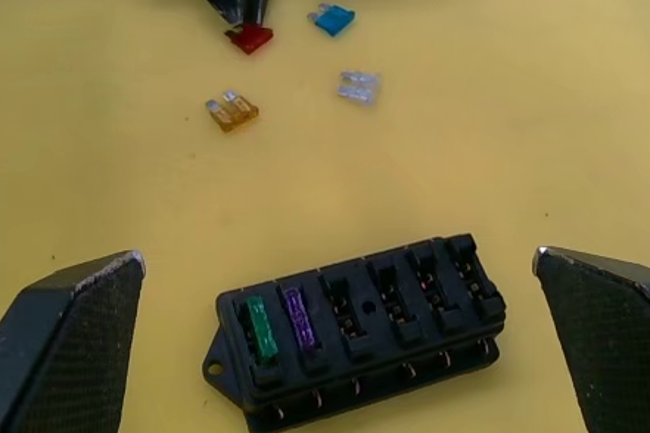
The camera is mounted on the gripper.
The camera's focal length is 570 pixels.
Would you say the black fuse box at (x=317, y=343) is wider than 0.078 meters? Write 1 for yes and 0 for no.
0
Toward the purple fuse at (x=292, y=295), how far does the green fuse at (x=255, y=304) need to go in each camera direction: left/right, up/down, forward/back?
right by 0.011 meters / up by 0.002 meters / forward by 0.003 meters
Which 3D move takes the green fuse at (x=255, y=304) to the black fuse box at (x=317, y=343), stated as camera left/right, up/down and forward/back distances?
right by 0.019 meters / down by 0.012 meters / back by 0.001 meters
